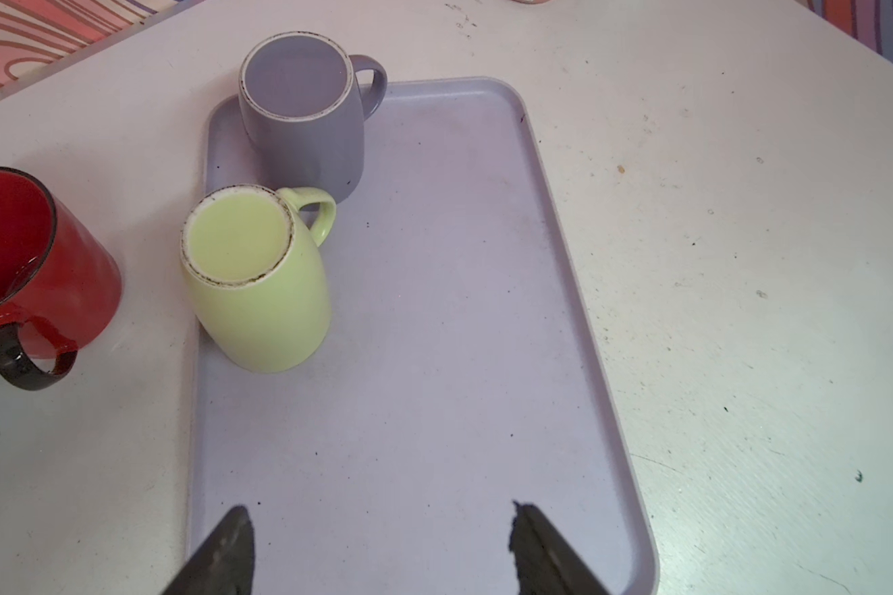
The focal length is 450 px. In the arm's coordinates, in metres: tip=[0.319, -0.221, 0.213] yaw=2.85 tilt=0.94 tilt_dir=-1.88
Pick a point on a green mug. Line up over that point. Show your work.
Green mug: pixel (251, 258)
Spot straight below the gripper: (367, 529)
Offset right in the image ~ -0.060 m
Offset up in the image ~ 0.113 m
Image right, in the arm's axes = (cos(yaw), sin(yaw)) = (cos(2.85), sin(2.85)) = (-0.958, 0.287)
Image up, in the arm's axes = (-sin(yaw), cos(yaw)) = (-0.287, -0.958)
Move = offset right * image right + offset up * image up = -0.060 * (-0.958, 0.287) + 0.113 * (-0.287, -0.958) = (0.025, -0.125) m
New position = tip + move = (0.319, -0.221) + (0.025, -0.125) = (0.344, -0.346) m
Distance to move = sqrt(0.025**2 + (-0.125)**2) = 0.127 m
Lined up to begin with (within 0.02 m)? 0.127 >= 0.02, so no
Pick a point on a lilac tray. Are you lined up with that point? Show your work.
Lilac tray: pixel (444, 412)
Spot straight below the gripper: (367, 529)
Offset right in the image ~ 0.050 m
Offset up in the image ~ 0.064 m
Image right, in the arm's axes = (cos(yaw), sin(yaw)) = (cos(2.85), sin(2.85)) = (-0.958, 0.287)
Image up, in the arm's axes = (-sin(yaw), cos(yaw)) = (-0.287, -0.958)
Move = offset right * image right + offset up * image up = 0.050 * (-0.958, 0.287) + 0.064 * (-0.287, -0.958) = (-0.066, -0.047) m
New position = tip + move = (0.319, -0.221) + (-0.066, -0.047) = (0.253, -0.268) m
Distance to move = sqrt((-0.066)**2 + (-0.047)**2) = 0.081 m
Lined up (within 0.02 m)? 0.081 >= 0.02, so no
